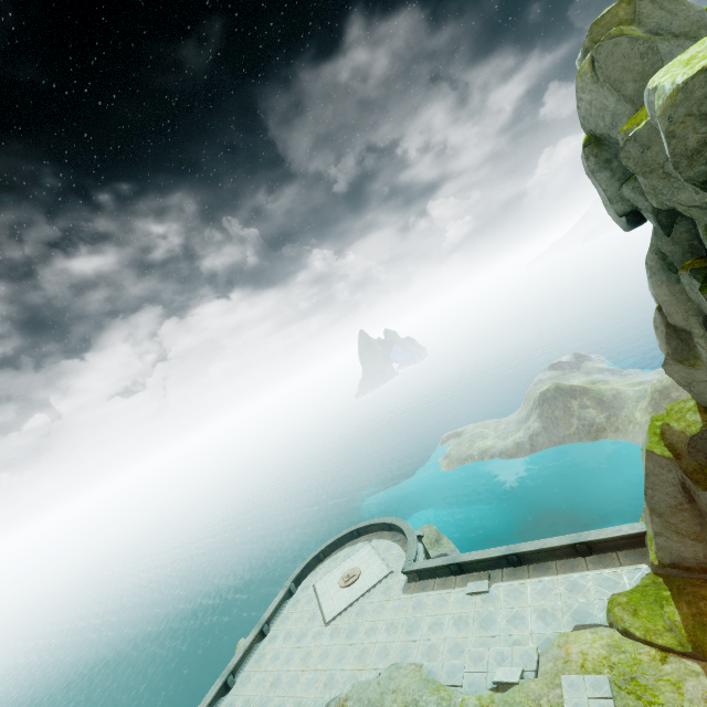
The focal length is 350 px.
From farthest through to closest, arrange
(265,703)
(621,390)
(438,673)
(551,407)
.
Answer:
(551,407) → (621,390) → (265,703) → (438,673)

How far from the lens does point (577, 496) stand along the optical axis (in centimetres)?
4344

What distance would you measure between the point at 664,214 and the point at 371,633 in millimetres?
25067

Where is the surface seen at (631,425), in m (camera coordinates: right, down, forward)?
(34.36, 8.95, 43.72)

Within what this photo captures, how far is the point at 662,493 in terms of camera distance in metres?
14.7

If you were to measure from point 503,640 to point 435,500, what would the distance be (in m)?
41.9

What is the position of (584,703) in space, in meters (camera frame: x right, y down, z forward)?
(8.06, 12.18, 12.31)

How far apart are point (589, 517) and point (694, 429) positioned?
34.1 metres

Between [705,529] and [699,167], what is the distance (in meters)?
15.8

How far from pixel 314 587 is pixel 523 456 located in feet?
120

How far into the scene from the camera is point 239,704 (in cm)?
2161

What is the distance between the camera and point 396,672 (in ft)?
58.1

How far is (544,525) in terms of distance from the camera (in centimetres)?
4447

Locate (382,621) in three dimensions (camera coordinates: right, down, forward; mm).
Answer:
(1806, 16530, 21812)

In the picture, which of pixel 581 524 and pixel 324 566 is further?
pixel 581 524

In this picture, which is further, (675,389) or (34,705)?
(34,705)

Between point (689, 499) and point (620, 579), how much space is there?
5.44 metres

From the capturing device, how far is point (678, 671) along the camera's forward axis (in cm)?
1199

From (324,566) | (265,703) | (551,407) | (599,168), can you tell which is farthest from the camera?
(551,407)

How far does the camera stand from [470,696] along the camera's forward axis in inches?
591

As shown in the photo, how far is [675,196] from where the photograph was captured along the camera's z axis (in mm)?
7668

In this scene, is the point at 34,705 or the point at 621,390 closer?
the point at 621,390

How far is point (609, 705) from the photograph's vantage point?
471 inches
